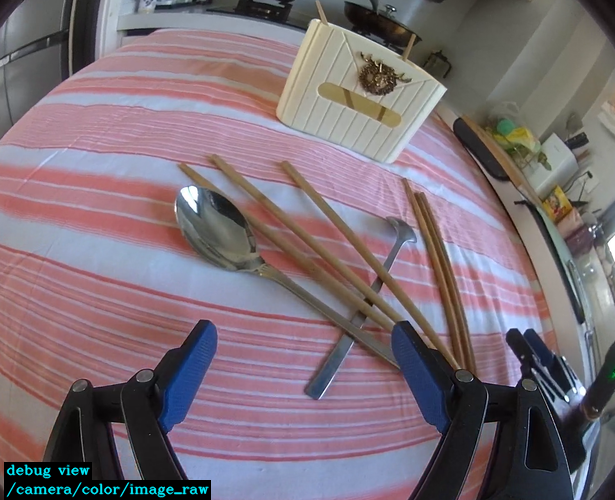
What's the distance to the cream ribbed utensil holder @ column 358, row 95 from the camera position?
about 222mm
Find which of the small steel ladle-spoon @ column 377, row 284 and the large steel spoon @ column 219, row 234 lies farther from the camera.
the small steel ladle-spoon
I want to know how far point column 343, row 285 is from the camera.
about 165mm
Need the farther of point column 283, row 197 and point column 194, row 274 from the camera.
point column 283, row 197
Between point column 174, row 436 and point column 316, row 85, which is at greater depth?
point column 316, row 85
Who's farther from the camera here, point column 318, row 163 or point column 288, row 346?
point column 318, row 163
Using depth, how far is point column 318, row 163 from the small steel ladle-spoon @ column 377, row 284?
about 128mm
